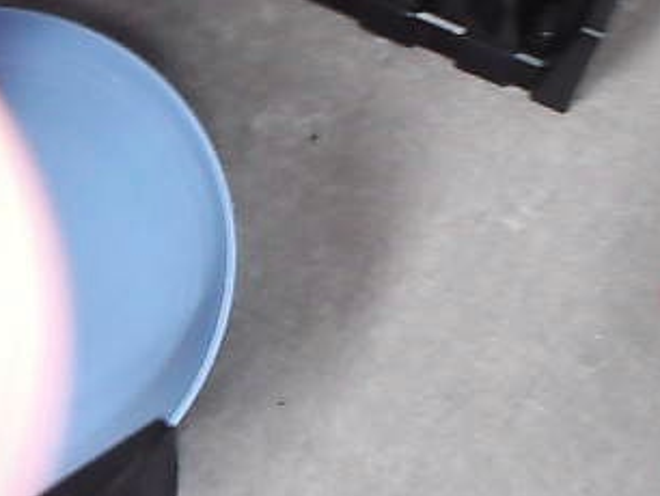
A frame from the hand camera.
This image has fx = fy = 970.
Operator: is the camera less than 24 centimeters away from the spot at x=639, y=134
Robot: No.
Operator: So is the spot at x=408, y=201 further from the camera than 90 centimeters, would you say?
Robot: No.
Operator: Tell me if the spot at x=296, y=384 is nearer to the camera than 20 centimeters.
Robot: No.
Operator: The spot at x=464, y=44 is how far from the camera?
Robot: 38.2 centimeters.
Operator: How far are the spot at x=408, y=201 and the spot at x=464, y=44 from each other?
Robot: 6.7 centimeters.
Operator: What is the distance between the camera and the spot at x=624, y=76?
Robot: 39.3 centimeters.
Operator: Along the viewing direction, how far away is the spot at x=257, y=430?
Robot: 37.9 centimeters.
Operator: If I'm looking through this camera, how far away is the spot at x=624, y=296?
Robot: 37.7 centimeters.
